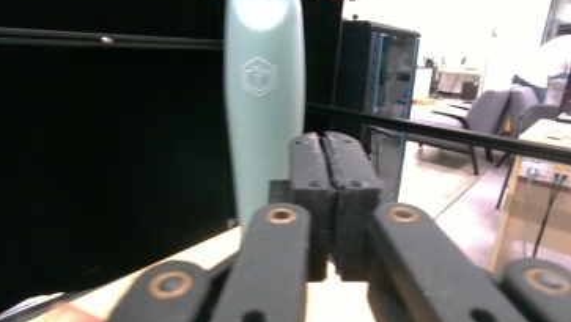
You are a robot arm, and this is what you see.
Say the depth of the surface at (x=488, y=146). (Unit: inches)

Approximately 38.9 in

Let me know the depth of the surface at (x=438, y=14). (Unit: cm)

Approximately 448.1 cm

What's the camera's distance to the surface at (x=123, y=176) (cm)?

Approximately 117.7 cm

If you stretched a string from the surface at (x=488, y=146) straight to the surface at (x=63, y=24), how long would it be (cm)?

Approximately 124.3 cm

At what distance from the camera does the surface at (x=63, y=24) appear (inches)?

Approximately 36.5 in

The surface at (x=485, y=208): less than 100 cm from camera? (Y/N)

N

